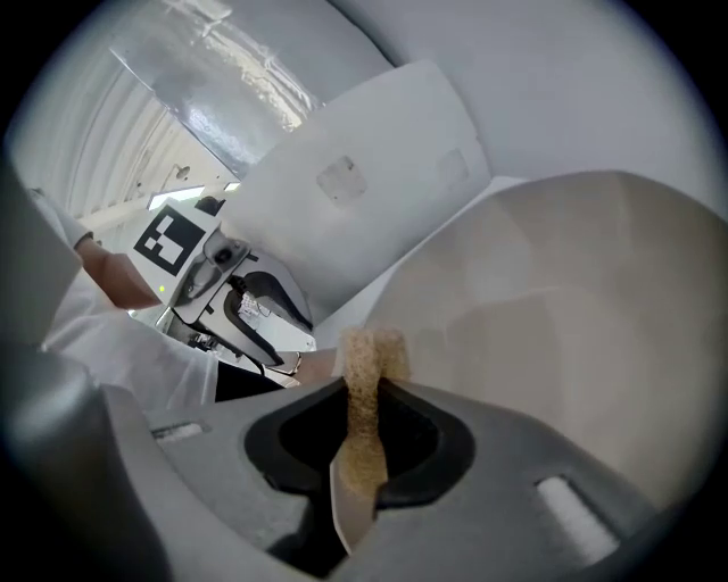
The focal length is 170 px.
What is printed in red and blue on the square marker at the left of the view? It's black and white, not red and blue.
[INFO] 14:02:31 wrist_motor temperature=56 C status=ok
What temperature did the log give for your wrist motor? 56 °C
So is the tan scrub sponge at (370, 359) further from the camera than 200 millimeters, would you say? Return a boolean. False
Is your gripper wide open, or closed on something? Closed on something
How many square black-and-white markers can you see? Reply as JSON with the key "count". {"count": 1}
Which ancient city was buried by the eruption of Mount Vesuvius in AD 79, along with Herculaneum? Pompeii
